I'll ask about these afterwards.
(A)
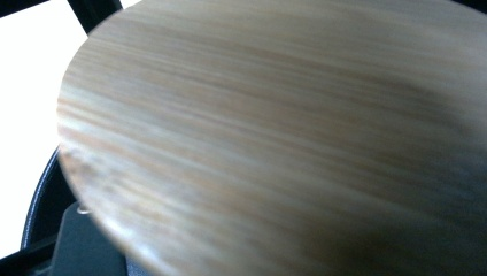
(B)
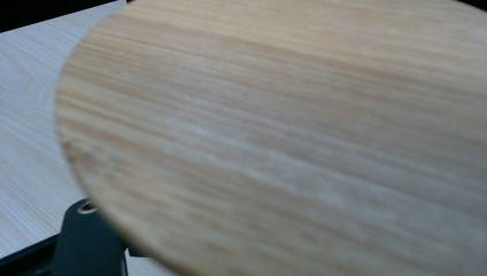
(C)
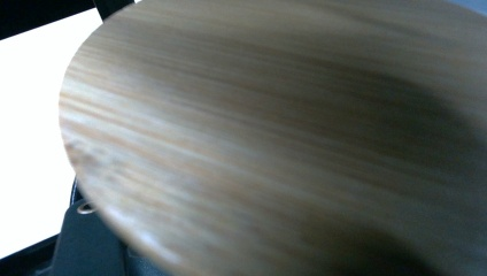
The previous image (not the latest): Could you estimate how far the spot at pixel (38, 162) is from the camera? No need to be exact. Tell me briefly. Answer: About 25 cm.
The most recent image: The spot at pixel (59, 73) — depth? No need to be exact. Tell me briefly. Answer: Estimated at 29 cm.
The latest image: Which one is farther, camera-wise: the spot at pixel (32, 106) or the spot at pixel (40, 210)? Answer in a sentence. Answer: That would be the spot at pixel (32, 106).
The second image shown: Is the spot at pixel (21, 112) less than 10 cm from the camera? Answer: no
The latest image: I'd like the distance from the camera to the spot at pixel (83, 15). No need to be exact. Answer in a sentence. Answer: It's roughly 39 cm from the lens.
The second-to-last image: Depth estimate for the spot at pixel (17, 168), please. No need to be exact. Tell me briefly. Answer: 25 cm, roughly.
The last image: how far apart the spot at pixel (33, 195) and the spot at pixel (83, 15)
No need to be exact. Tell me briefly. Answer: Looks like 32 cm.
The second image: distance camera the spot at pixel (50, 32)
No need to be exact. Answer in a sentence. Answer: I'd say 44 cm.
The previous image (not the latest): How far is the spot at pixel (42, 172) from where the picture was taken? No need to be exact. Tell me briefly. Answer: Depth: 24 cm.
